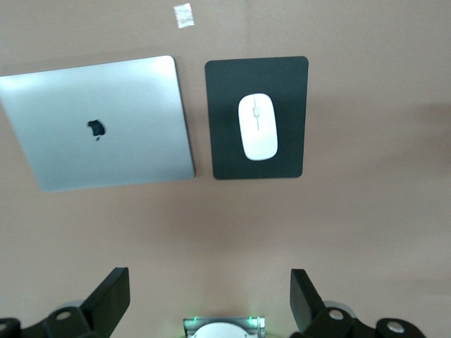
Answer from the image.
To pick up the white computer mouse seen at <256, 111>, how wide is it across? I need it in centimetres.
Approximately 5.9 centimetres
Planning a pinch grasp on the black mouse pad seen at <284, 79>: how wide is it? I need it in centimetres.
Approximately 16.0 centimetres
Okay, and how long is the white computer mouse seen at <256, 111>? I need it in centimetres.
Approximately 11.4 centimetres
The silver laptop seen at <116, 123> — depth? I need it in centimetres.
Approximately 46.5 centimetres
